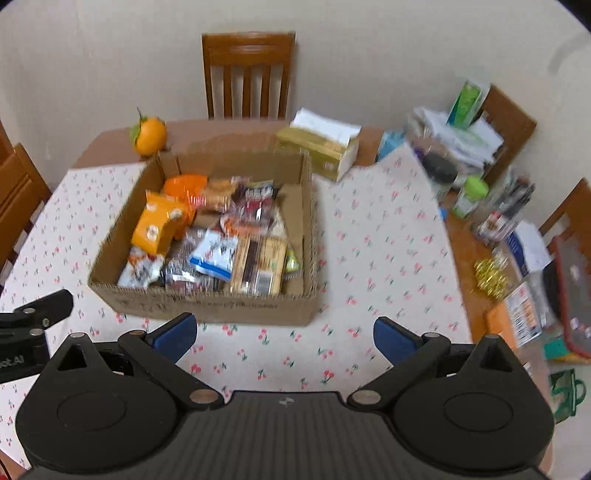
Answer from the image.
**Question:** How much distance lies between point 199,288 and point 455,329, point to point?
(1) 0.35 meters (2) 0.22 meters (3) 0.09 meters (4) 0.14 meters
**Answer:** 1

**Question:** Find the distance between point 199,288 and the camera.
(1) 0.18 meters (2) 0.91 meters (3) 0.31 meters (4) 0.53 meters
**Answer:** 3

**Question:** Which of the two, point 128,98 or point 455,329, is further from the camera?
(1) point 455,329 (2) point 128,98
**Answer:** 2

